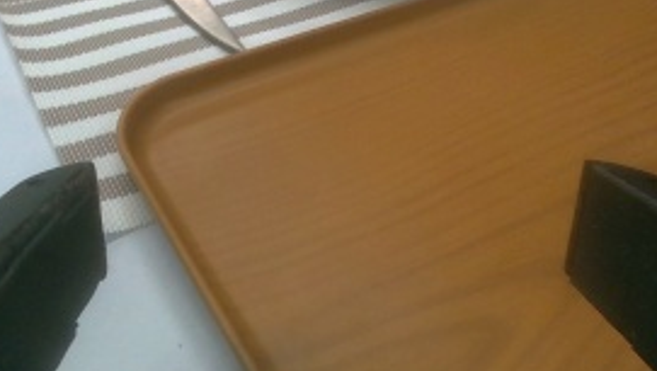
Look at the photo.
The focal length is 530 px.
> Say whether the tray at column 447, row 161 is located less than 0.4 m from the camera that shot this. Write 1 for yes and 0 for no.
1
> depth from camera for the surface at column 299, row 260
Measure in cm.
17 cm.
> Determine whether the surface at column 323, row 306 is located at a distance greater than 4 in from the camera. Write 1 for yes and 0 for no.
1
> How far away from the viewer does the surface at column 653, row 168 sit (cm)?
23 cm.
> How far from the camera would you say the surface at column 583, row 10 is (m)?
0.31 m.
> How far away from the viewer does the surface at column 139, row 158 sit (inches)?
7 in.
